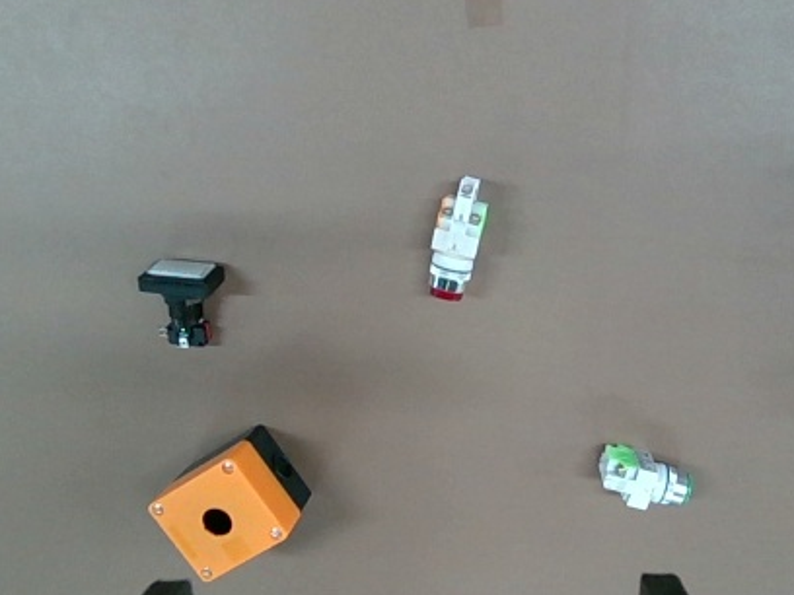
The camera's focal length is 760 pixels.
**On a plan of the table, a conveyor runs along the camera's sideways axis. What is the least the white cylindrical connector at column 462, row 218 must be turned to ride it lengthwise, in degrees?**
78 deg.

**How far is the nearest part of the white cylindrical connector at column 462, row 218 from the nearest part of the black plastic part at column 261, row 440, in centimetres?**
17.3 cm.

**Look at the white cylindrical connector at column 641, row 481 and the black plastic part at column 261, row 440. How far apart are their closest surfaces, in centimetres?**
22.1 cm.

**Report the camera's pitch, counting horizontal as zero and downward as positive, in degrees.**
73 deg.

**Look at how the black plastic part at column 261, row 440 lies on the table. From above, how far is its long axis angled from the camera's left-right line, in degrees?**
54 deg.

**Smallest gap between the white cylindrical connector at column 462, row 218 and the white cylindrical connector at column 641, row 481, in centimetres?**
15.3 cm.

